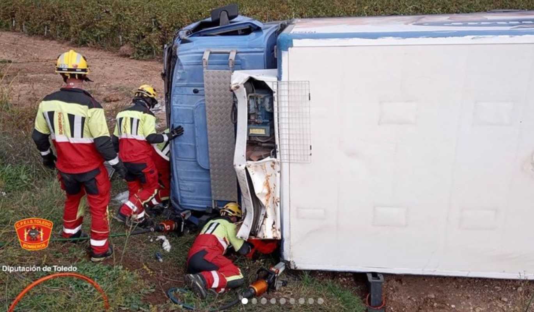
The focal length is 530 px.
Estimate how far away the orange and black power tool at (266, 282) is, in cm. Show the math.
Opposite edges: (241, 296), (285, 263)
Physical size parallel to the image plane ~ 43.5 cm
Size in the image = sqrt((285 - 241)**2 + (296 - 263)**2) = 55 px
Depth = focal length * physical size / size in the image = 530 * 43.5 / 55 = 419.2 cm
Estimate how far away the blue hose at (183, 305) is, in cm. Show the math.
Opposite edges: (166, 293), (194, 307)
Physical size parallel to the image plane ~ 23.5 cm
Size in the image = sqrt((194 - 166)**2 + (307 - 293)**2) = 31 px
Depth = focal length * physical size / size in the image = 530 * 23.5 / 31 = 401.8 cm
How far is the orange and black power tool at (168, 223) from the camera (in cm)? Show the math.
Opposite edges: (150, 227), (188, 218)
Physical size parallel to the image plane ~ 37.6 cm
Size in the image = sqrt((188 - 150)**2 + (227 - 218)**2) = 39 px
Depth = focal length * physical size / size in the image = 530 * 37.6 / 39 = 511.0 cm
